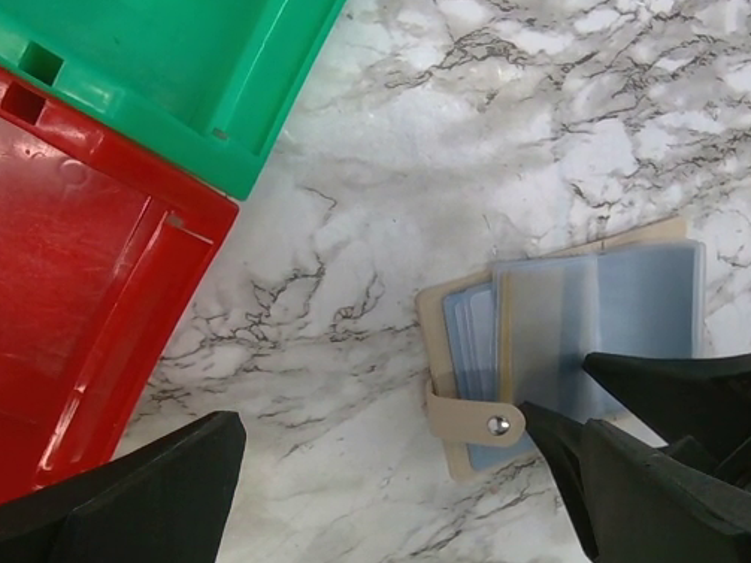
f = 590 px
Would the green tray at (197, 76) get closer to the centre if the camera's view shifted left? yes
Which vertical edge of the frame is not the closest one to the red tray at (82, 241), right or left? right
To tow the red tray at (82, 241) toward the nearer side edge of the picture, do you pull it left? yes
